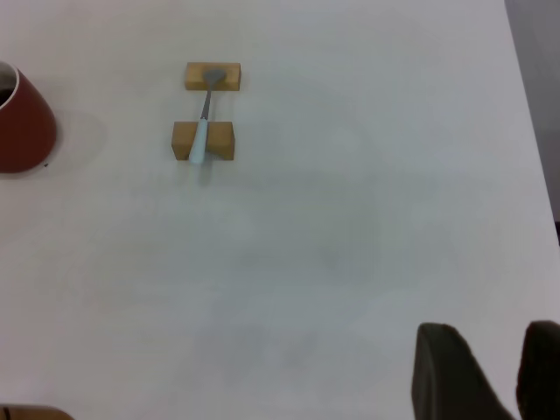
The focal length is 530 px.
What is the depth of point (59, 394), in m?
0.451
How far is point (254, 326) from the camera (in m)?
0.478
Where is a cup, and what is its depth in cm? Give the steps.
Location: (28, 122)
Opposite edges: (28, 80), (28, 169)
Apparent size = 169 - 80 = 89 px
True size ≈ 9.0 cm
Depth = focal length * true size / apparent size = 530 * 9.0 / 89 = 53.6 cm
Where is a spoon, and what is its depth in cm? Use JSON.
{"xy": [213, 76], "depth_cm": 61.0}
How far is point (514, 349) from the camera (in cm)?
46.5
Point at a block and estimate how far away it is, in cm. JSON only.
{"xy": [195, 82], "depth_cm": 60.9}
